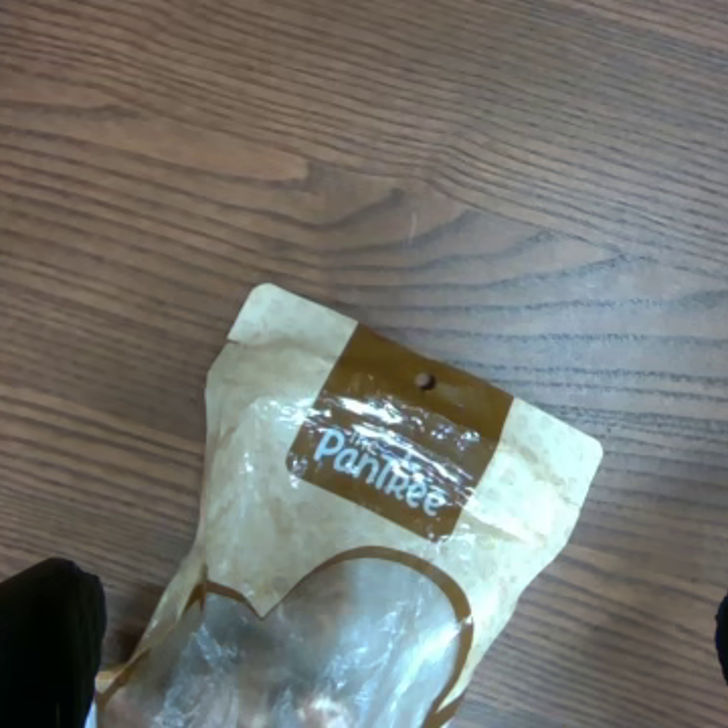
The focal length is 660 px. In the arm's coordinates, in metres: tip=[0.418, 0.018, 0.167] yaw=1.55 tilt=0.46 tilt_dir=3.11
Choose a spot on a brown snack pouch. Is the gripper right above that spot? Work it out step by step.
Brown snack pouch: at (397, 482)
Where the gripper would land: (398, 457)
Error right in the picture ≈ -0.001 m
Error up in the picture ≈ -0.010 m
Picture right, in the arm's axes = (cos(yaw), sin(yaw)) = (cos(1.55), sin(1.55)) = (0.021, 1.000)
Picture up, in the arm's axes = (-sin(yaw), cos(yaw)) = (-1.000, 0.021)
Move = error right × picture right + error up × picture up = -0.001 × (0.021, 1.000) + (-0.010) × (-1.000, 0.021) = (0.010, -0.001) m
New position = tip + move = (0.418, 0.018) + (0.010, -0.001) = (0.428, 0.017) m
Length of the move = √(0.010² + (-0.001)²) = 0.010 m
Lined up (within 0.02 m)? 0.010 < 0.02, so yes
